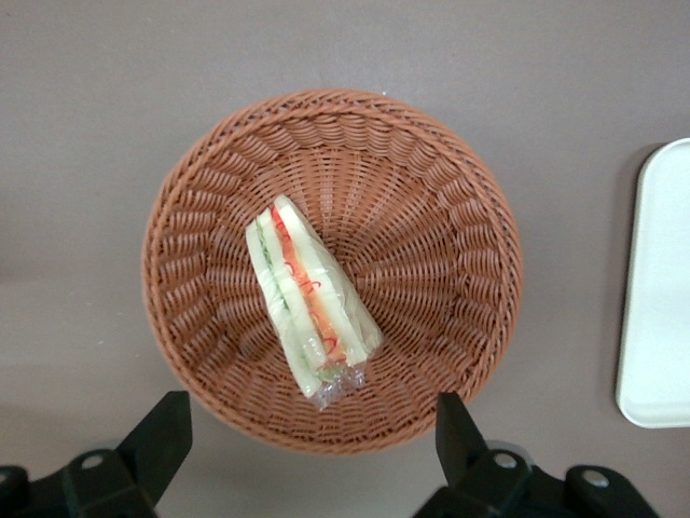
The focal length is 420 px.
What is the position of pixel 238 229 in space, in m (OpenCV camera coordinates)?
(-0.091, -0.030, 0.350)

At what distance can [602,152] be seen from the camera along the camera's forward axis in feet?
1.14

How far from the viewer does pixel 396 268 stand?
35.6cm

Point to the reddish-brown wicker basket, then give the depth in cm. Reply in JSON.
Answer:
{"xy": [452, 216], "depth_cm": 34.4}

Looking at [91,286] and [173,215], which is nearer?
[173,215]

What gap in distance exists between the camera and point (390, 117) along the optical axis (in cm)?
28.4

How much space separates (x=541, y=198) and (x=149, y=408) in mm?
416

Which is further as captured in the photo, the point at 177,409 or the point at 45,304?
the point at 45,304

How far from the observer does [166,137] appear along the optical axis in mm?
348

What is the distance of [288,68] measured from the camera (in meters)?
0.33

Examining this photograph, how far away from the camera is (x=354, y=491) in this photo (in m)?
0.43

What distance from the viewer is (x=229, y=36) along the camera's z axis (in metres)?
0.33

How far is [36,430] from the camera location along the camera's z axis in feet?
1.36

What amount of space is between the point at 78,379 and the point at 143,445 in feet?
1.18

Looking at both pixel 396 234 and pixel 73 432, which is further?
pixel 73 432

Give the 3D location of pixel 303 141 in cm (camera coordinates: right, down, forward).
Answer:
(-3.5, -9.5, 32.4)

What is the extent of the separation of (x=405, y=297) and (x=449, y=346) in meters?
0.06

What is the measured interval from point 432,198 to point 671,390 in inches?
11.79
